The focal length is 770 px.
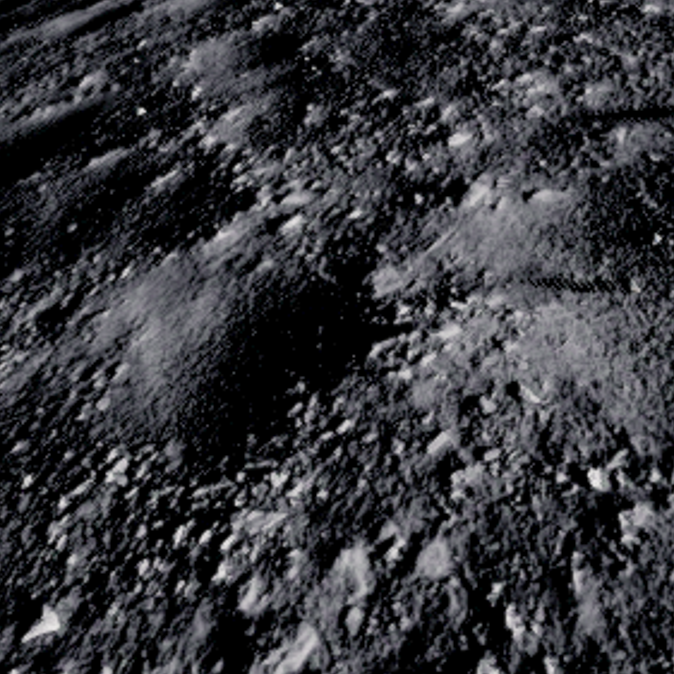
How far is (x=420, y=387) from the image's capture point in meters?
1.64

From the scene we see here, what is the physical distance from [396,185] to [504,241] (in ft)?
1.52

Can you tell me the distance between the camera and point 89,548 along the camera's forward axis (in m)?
1.44

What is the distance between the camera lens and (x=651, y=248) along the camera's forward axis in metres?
1.89

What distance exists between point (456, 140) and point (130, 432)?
57.8 inches

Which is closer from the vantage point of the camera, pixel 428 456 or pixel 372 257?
pixel 428 456

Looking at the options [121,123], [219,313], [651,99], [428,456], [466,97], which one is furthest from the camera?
[121,123]

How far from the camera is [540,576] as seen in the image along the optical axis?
1274mm

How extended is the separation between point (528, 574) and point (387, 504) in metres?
0.26

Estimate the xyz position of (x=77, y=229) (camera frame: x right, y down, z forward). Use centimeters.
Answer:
(-89, -37, 250)

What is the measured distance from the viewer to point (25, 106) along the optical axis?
3.66 m

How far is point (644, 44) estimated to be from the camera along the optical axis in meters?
2.86

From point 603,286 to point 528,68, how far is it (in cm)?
140

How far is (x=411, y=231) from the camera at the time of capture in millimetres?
2130

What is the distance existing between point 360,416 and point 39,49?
4.15 m

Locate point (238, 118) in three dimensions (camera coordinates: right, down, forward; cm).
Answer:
(-41, -89, 303)

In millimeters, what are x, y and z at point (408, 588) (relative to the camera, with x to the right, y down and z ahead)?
(106, 397, 1288)

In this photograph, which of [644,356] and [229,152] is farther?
[229,152]

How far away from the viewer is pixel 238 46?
379cm

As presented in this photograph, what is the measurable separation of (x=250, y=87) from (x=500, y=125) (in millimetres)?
1241

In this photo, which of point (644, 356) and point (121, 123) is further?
point (121, 123)

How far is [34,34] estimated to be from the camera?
199 inches

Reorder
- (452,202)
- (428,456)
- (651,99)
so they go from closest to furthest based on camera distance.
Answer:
(428,456) → (452,202) → (651,99)
